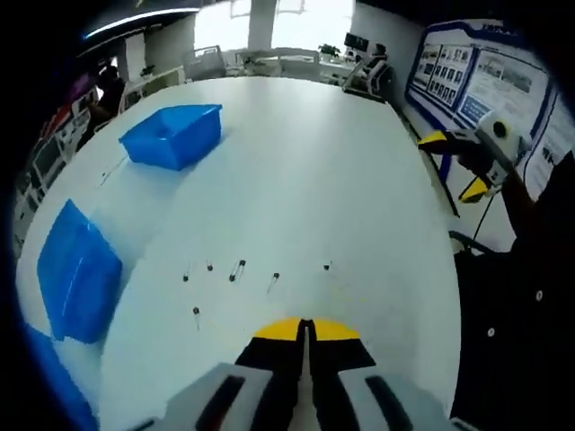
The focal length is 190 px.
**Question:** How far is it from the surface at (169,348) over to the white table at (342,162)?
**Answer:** It's about 30.0 cm.

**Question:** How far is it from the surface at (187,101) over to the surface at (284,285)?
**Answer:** It's about 59.4 cm.

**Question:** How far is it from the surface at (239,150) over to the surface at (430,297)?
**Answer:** It's about 30.7 cm.

